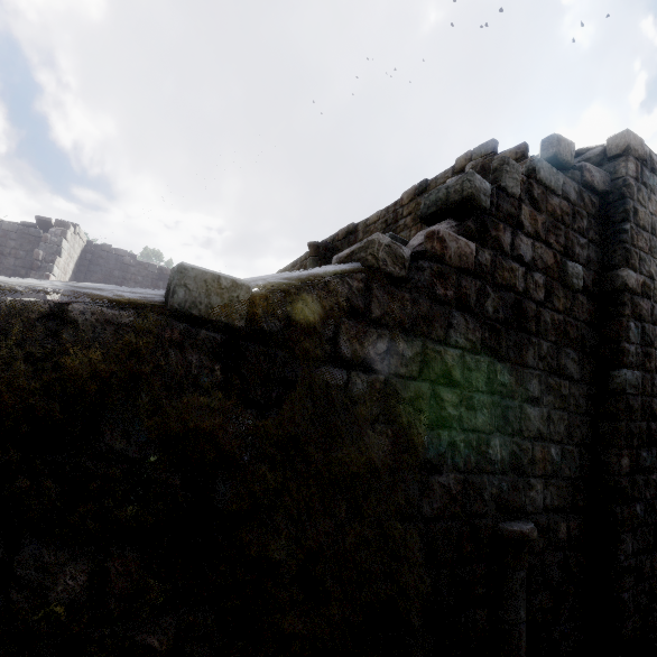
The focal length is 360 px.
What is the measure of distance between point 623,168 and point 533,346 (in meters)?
3.40

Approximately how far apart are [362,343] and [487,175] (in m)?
3.45

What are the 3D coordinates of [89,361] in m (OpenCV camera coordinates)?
(-1.39, 0.19, 2.14)

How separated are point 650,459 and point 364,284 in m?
5.10

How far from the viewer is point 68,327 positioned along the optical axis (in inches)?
83.1

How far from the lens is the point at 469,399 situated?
374 cm

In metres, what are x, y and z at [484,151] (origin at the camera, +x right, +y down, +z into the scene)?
(3.54, -3.99, 8.01)

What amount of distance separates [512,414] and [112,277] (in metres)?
20.8

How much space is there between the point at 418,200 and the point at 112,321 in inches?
361

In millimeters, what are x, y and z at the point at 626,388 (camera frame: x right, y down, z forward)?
(3993, 806, 4679)

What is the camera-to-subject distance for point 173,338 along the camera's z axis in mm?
2427

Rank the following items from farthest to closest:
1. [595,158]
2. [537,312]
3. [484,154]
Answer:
[484,154] → [595,158] → [537,312]

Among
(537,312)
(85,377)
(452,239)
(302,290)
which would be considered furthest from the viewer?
(537,312)

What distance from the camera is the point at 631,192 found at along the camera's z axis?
5.22 meters

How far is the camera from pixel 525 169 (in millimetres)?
4791

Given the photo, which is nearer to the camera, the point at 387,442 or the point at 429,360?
the point at 387,442

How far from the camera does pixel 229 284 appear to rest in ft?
8.59

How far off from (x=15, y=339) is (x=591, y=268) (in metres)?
6.39

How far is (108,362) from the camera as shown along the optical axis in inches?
86.0

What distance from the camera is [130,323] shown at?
2311mm

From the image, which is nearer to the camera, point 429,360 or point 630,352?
point 429,360

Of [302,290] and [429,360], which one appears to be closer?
[302,290]

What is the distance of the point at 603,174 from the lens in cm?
533
